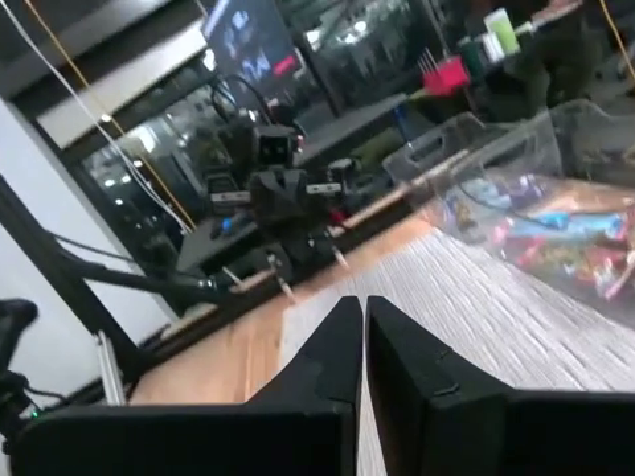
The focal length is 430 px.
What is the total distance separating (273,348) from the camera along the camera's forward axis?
59.0 cm

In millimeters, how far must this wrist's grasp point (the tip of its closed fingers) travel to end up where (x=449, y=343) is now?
324

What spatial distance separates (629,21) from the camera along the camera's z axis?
3352mm

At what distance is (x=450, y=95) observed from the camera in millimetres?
2379

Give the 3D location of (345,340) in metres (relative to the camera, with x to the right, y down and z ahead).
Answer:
(0.005, 0.019, 0.077)

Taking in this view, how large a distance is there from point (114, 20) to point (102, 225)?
1547 millimetres

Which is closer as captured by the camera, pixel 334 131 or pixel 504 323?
pixel 504 323

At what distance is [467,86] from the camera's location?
2347 mm

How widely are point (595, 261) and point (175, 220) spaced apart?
3598mm

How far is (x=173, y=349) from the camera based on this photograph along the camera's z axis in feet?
2.537

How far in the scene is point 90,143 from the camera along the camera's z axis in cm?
339.9

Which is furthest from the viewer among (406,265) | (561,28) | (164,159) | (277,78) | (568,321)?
(164,159)

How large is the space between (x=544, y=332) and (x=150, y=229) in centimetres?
368.7

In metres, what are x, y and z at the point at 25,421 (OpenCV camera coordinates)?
(-0.532, 0.335, 0.777)

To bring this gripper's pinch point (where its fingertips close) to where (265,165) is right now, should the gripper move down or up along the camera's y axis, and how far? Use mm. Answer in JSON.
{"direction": "up", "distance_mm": 117}

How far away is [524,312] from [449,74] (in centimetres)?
224.7

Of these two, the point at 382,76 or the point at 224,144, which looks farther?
the point at 382,76

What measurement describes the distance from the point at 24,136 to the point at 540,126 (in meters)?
3.583

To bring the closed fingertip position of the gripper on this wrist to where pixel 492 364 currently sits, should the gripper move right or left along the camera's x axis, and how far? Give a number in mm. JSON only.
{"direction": "right", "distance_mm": 133}

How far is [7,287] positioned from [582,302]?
10.396 ft

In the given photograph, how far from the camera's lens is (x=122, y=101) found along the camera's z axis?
327.1 cm

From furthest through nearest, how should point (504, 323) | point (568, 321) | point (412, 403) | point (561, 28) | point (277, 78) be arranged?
point (561, 28)
point (277, 78)
point (504, 323)
point (568, 321)
point (412, 403)

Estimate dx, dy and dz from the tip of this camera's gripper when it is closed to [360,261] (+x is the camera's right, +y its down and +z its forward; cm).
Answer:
(5.8, 1.9, 58.5)

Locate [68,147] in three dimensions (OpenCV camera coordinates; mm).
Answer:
(-1970, -716, 3370)

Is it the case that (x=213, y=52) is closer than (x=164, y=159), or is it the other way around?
(x=213, y=52)

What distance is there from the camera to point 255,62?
129.0cm

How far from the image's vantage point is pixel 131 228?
364.4cm
